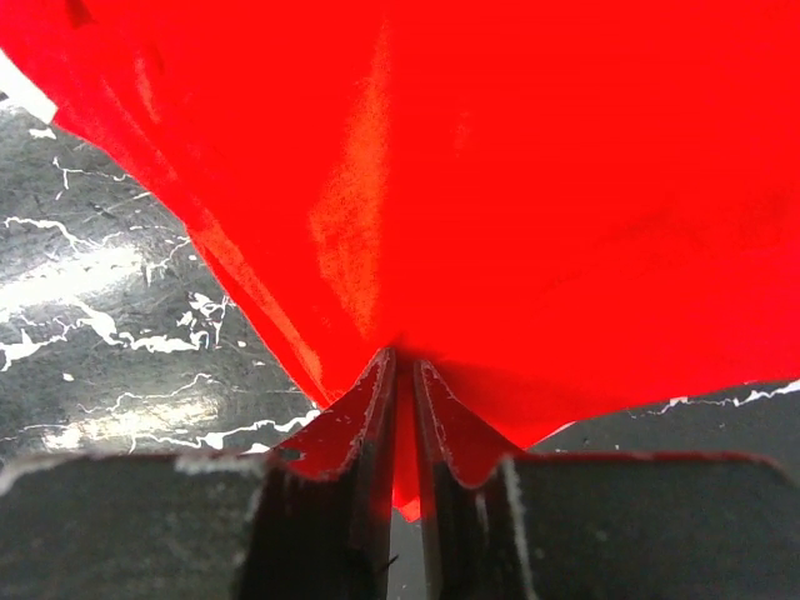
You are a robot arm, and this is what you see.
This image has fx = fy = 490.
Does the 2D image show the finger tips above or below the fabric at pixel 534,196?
below
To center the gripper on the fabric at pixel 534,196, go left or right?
right
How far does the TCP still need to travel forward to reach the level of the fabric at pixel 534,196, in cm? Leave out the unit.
1.9
